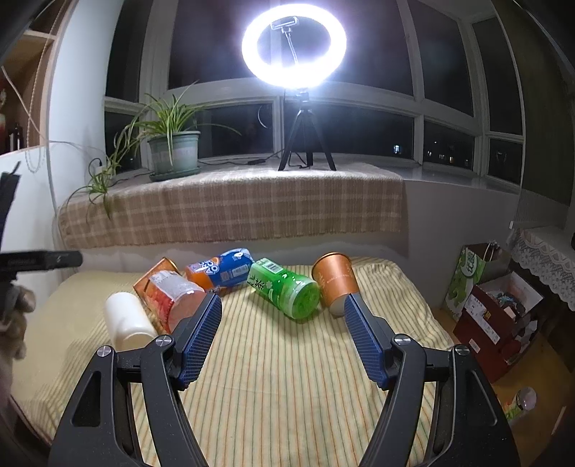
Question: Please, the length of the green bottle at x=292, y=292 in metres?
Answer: Around 0.125 m.

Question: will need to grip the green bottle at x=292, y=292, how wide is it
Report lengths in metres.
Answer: Around 0.058 m.

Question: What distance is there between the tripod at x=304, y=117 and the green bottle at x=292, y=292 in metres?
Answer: Around 0.385 m.

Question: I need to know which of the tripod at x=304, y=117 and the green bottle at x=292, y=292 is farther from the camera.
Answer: The tripod.

